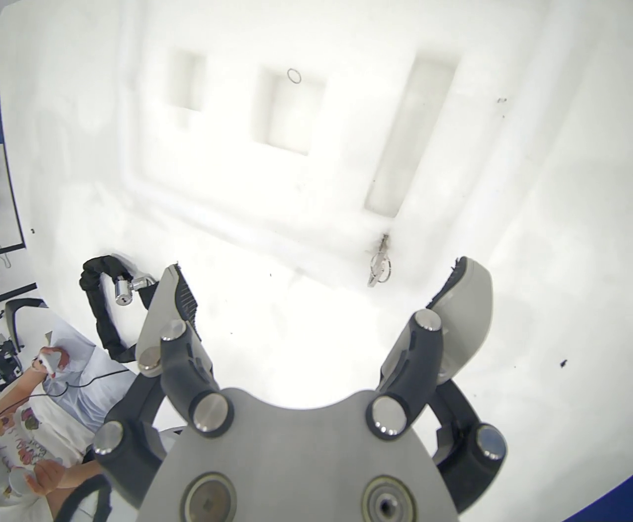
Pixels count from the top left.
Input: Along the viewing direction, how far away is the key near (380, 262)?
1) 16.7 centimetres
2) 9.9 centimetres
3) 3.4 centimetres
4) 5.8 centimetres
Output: 1
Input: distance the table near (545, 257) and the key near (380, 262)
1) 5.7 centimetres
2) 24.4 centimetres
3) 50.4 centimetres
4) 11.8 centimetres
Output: 4
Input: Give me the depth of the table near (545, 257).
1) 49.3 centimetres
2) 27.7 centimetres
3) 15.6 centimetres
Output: 3
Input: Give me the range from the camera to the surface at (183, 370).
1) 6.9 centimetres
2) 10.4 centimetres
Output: 1
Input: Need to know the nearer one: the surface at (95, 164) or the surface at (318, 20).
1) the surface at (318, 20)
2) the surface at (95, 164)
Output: 1
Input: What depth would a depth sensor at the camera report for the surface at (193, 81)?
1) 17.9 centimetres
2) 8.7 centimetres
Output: 1
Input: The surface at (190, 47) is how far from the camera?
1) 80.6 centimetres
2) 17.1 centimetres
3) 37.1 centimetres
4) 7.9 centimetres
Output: 2
